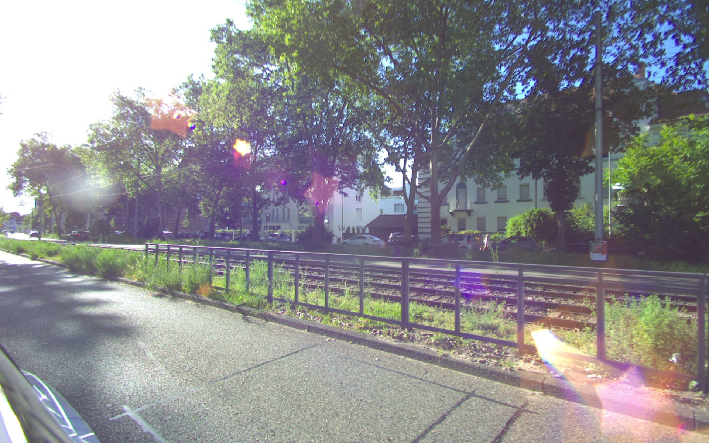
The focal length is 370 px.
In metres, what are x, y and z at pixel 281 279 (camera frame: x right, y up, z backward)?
(-1.71, -1.45, -9.26)

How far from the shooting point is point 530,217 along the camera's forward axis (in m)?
33.1

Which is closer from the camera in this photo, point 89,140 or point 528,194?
point 528,194

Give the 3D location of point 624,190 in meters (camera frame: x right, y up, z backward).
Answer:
(22.53, 2.39, -30.16)

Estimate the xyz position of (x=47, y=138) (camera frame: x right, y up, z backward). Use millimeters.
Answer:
(-63075, 16591, -77044)

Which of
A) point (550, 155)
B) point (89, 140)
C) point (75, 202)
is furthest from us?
point (75, 202)

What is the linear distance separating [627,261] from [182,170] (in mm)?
49854

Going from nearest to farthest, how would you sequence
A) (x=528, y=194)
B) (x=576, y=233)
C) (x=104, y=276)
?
(x=104, y=276)
(x=576, y=233)
(x=528, y=194)

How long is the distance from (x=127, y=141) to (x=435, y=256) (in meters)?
42.8

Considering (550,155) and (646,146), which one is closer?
(550,155)

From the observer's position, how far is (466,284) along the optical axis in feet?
38.2

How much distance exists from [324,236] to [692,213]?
25.8m

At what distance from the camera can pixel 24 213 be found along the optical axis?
75.6m

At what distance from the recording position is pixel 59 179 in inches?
2615

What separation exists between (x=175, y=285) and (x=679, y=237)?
20356 mm

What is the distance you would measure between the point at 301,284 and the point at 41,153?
272 feet

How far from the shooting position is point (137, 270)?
448 inches

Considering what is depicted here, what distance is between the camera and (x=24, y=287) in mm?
10833

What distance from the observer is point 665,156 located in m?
29.4

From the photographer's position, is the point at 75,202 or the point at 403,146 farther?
the point at 75,202

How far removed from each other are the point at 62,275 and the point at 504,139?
83.6 ft

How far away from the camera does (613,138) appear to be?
22429mm

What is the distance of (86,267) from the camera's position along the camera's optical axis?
12.4 meters
